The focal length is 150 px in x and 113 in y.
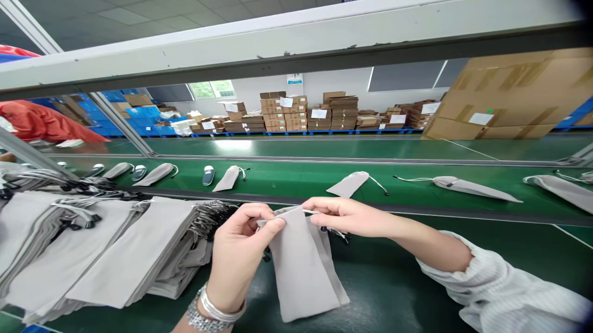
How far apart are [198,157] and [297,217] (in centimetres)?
96.3

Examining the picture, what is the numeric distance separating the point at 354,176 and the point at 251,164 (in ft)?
1.624

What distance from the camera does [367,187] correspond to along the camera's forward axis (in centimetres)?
51.3

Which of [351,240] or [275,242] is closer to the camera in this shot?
[275,242]

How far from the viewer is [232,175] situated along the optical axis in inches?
24.02

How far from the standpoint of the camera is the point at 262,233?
181mm

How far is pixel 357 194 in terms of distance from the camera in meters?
0.493

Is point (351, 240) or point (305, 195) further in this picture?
point (305, 195)

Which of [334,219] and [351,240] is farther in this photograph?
[351,240]

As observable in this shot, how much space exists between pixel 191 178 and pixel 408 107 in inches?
185.44

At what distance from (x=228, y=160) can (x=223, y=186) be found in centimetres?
32.5

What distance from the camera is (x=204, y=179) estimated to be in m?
0.605

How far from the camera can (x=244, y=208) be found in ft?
0.648

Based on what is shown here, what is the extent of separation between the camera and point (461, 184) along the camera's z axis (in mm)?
470

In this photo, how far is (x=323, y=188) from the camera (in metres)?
0.542

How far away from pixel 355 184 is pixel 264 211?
1.254 feet

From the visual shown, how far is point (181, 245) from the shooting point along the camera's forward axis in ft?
0.941

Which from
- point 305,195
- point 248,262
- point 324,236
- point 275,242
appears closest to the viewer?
point 248,262

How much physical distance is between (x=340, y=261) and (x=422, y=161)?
647 millimetres

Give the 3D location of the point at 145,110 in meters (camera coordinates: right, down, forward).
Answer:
(-3.955, -2.036, 3.893)

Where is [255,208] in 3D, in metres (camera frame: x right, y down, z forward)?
(-0.051, 0.073, 0.197)

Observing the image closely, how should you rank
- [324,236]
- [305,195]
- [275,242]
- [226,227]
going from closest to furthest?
[226,227] < [275,242] < [324,236] < [305,195]

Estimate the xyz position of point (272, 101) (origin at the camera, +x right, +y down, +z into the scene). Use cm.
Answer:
(-43.1, -179.8, 300.5)
